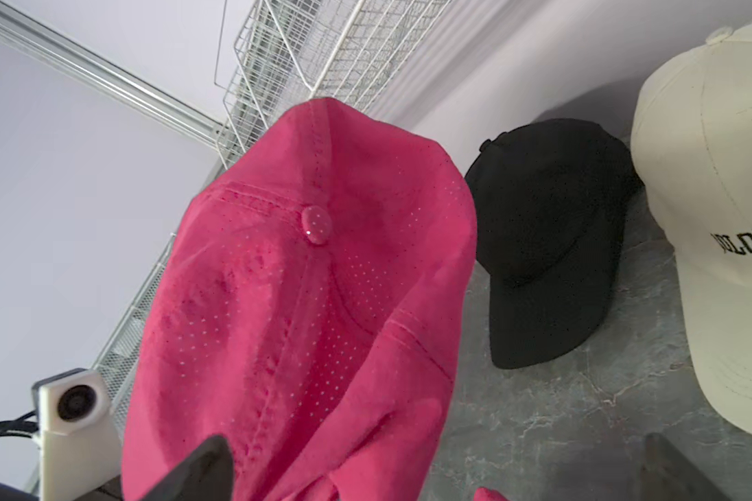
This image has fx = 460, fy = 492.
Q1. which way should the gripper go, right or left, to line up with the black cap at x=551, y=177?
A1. Right

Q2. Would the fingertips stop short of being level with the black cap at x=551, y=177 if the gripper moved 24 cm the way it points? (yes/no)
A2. Yes

